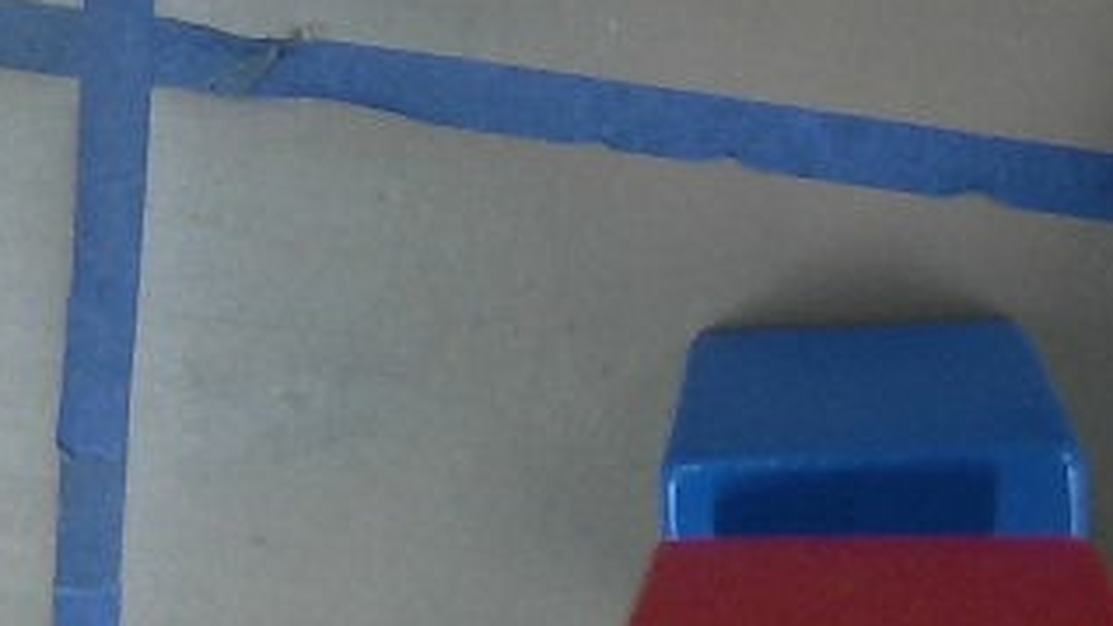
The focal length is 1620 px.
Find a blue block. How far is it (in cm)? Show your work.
Position in the image: (887, 431)
Edge pixels: (673, 430), (1069, 430)
Size in pixels = 1069 - 673 = 396 px
Real size ~ 4.8 cm
Distance = focal length * real size / size in pixels = 1620 * 4.8 / 396 = 19.6 cm
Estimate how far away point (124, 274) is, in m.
0.23
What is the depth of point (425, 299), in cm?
23.5
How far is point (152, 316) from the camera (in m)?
0.24
